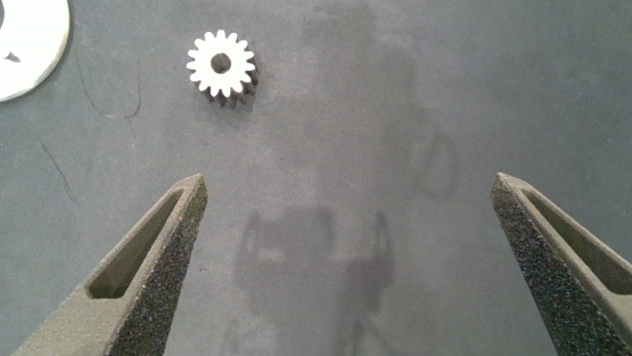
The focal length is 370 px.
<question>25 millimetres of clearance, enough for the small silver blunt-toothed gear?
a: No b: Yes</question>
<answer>a</answer>
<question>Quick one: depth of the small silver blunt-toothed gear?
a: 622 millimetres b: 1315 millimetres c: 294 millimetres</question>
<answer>c</answer>
